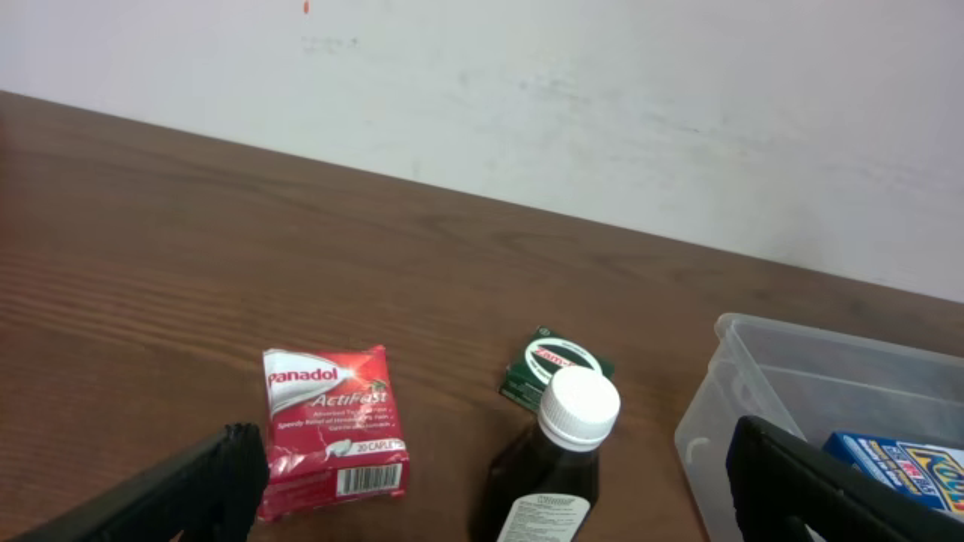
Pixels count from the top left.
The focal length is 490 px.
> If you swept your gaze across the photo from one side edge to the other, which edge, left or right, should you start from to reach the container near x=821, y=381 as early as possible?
Right
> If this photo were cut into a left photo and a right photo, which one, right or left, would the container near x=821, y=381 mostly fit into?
Right
